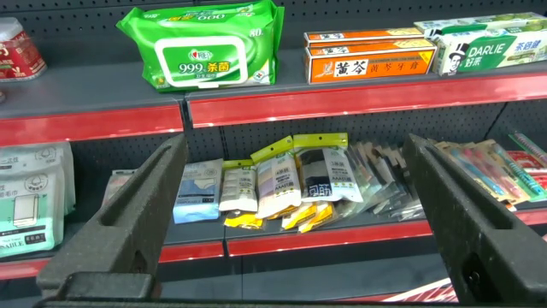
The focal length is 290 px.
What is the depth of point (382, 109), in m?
0.436
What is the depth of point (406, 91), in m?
0.433
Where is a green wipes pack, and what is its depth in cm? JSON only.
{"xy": [208, 45], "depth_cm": 36.4}
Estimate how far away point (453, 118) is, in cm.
88.4
